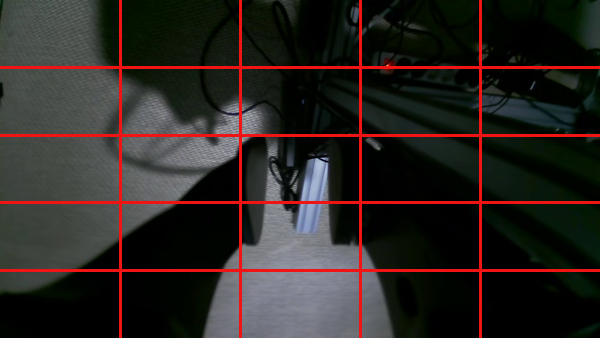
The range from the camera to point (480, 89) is 26.6 inches.
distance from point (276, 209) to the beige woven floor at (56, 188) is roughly 21.8 inches
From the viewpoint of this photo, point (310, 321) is 37.7 inches away.
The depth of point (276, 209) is 29.7 inches.
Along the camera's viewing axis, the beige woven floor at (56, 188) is 24.5 inches out.
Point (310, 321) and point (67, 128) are 37.5 inches apart.
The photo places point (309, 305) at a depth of 36.4 inches.
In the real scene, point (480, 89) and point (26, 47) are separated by 41.4 inches, point to point.
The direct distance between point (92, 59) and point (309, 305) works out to 37.3 inches.
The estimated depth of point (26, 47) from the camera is 19.9 inches.
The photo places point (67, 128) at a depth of 22.6 inches.
